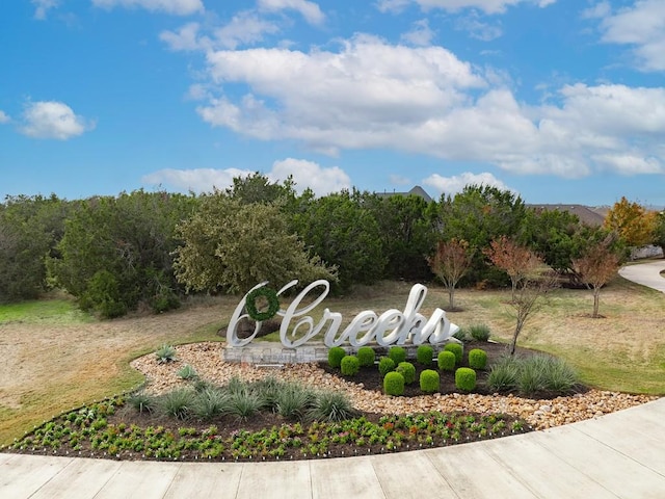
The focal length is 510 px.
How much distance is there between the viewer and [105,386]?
34.5ft

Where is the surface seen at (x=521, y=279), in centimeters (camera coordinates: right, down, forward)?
(821, 129, 2238)

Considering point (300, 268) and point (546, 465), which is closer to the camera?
point (546, 465)

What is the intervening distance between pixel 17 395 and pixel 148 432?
4.34 meters

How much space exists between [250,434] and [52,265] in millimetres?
15725

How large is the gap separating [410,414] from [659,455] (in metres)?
3.59

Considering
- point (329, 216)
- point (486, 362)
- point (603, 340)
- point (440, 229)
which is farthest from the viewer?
point (440, 229)

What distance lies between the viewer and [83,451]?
7.43 metres

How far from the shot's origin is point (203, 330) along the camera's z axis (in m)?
16.1

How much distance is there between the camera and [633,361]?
12859 mm

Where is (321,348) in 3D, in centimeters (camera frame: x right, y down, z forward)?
(-26, 238, 1233)

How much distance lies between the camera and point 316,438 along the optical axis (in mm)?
7551

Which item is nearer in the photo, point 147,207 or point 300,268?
point 300,268

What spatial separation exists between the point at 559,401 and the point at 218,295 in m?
16.0

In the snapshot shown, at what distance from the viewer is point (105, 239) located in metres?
19.7

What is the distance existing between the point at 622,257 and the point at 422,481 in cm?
2374

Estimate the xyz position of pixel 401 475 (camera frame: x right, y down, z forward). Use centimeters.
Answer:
(89, 290, 660)

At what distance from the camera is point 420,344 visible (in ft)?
41.5

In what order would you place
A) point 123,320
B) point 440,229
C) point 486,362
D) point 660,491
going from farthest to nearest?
point 440,229 → point 123,320 → point 486,362 → point 660,491

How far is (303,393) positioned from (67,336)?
10.4 meters

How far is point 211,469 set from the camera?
683 centimetres

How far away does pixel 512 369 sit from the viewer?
1013 cm

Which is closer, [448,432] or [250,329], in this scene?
[448,432]
